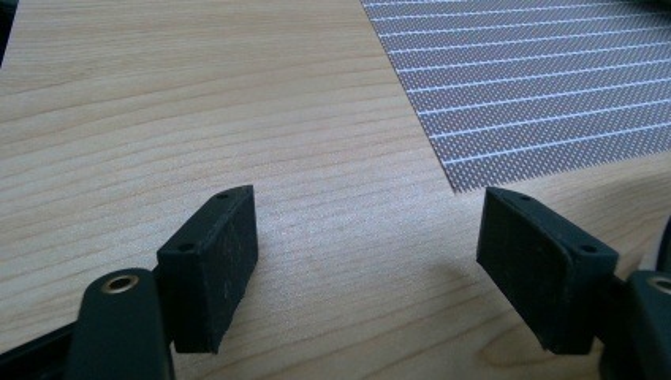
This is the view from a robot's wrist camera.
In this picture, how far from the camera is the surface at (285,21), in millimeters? 165 millimeters
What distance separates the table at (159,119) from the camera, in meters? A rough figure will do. 0.13 meters
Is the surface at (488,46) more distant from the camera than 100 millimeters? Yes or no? Yes
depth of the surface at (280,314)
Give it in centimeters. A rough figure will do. 10 centimeters
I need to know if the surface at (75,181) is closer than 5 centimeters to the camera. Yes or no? No
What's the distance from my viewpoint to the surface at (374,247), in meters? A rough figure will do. 0.11 meters
